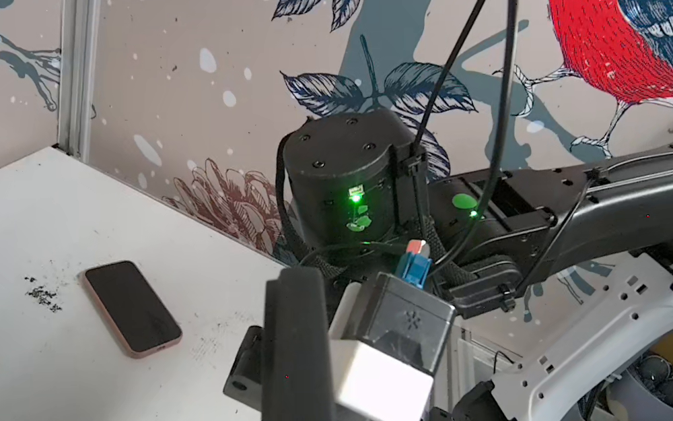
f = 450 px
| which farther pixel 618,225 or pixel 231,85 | pixel 231,85 |
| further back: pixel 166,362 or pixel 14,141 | pixel 14,141 |
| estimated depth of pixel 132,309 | 0.558m |
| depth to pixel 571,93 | 0.652m |
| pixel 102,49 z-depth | 0.763m |
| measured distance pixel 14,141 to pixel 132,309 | 0.379m |
